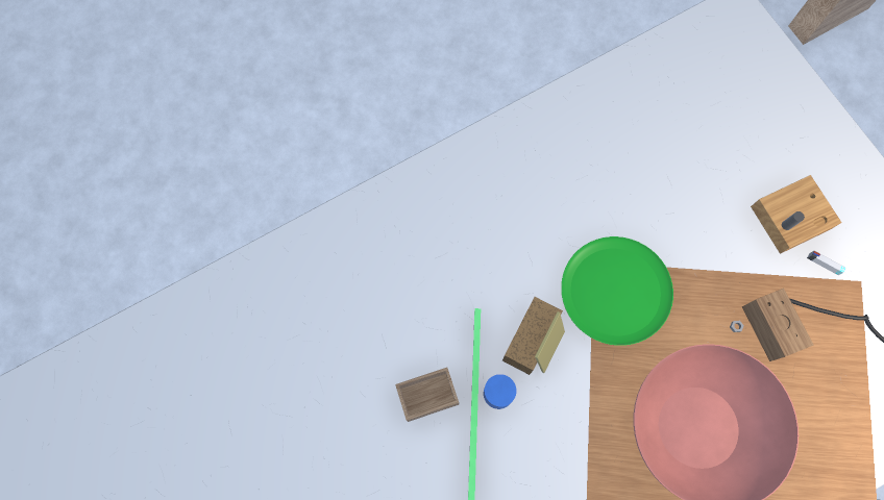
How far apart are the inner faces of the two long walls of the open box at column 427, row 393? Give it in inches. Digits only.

1.7

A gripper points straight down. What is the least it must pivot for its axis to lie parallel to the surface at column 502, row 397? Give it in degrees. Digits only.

90

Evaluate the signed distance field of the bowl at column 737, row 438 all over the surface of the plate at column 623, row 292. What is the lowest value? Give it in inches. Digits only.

2.2

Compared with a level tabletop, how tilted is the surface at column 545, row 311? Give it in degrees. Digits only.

0

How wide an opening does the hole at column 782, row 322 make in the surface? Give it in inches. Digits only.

0.9

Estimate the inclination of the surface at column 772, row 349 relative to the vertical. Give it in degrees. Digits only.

0

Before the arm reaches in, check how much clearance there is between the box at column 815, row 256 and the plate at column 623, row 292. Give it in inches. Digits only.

8.4

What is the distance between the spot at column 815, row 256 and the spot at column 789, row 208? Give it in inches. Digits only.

3.2

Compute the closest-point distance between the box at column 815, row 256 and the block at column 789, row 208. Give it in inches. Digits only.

0.7

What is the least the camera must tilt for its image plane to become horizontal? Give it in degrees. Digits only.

16

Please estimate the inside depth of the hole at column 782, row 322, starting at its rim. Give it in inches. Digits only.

0.2

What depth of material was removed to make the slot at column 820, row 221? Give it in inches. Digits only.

0.3

